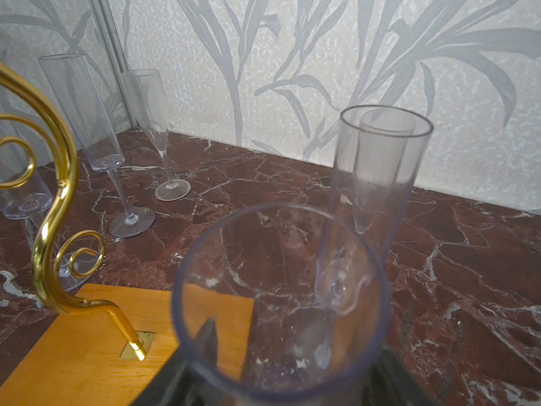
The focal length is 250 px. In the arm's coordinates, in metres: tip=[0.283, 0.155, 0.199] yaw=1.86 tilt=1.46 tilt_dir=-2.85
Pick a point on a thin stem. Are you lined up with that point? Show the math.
Thin stem: at (132, 218)
Going straight down, the gripper lands: below the image
Error right in the image ~ -0.255 m
Error up in the image ~ 0.288 m
Image right, in the arm's axes = (cos(yaw), sin(yaw)) = (cos(1.86), sin(1.86)) = (-0.285, 0.958)
Image up, in the arm's axes = (-sin(yaw), cos(yaw)) = (-0.958, -0.285)
Move = error right * image right + error up * image up = -0.255 * (-0.285, 0.958) + 0.288 * (-0.958, -0.285) = (-0.203, -0.326) m
Goal = tip + move = (0.283, 0.155) + (-0.203, -0.326) = (0.080, -0.171) m
Length of the move = sqrt((-0.203)**2 + (-0.326)**2) = 0.384 m
Lined up (within 0.02 m)? 0.384 >= 0.02, so no
